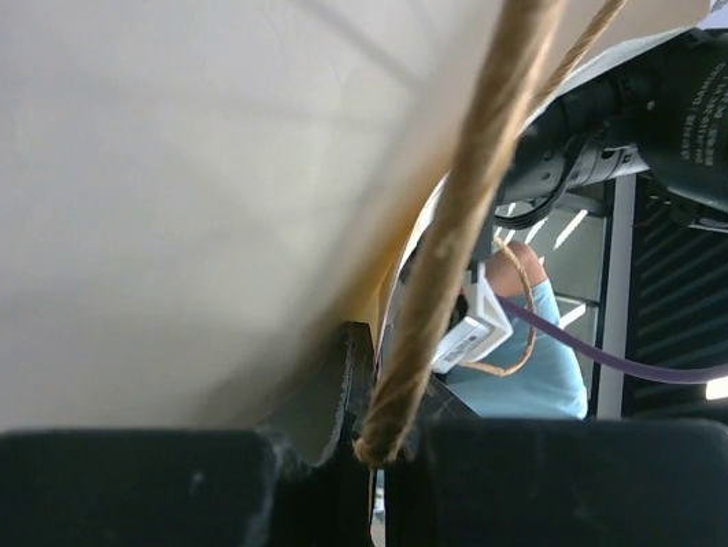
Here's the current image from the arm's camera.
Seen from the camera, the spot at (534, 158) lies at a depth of 20.0 centimetres.
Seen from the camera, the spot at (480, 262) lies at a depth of 21.8 centimetres.
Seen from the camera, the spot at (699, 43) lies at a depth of 17.4 centimetres.
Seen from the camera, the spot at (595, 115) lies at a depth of 19.6 centimetres.
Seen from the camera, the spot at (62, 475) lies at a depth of 3.3 centimetres.
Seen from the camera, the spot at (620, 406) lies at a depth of 303.2 centimetres.
